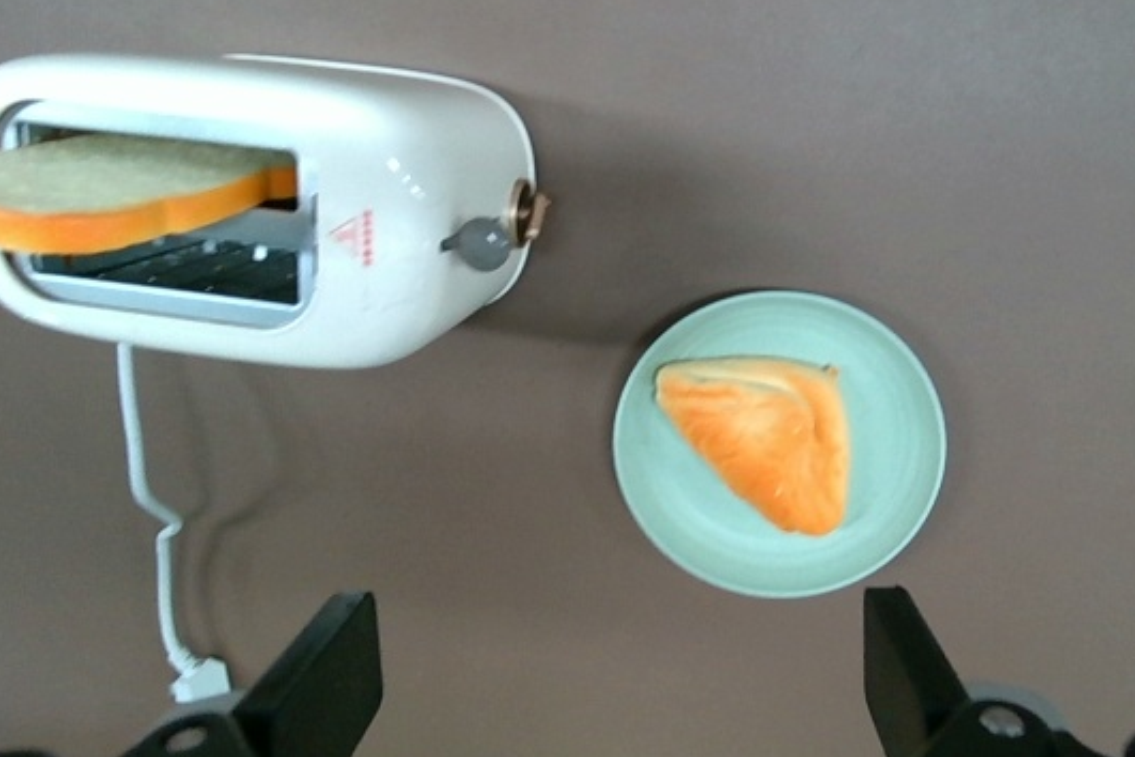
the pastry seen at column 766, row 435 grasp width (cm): 9.5
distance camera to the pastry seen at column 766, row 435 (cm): 46.7
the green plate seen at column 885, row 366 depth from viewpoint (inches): 19.3
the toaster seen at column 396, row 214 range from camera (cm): 34.1
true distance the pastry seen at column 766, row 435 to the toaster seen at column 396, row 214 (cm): 23.7
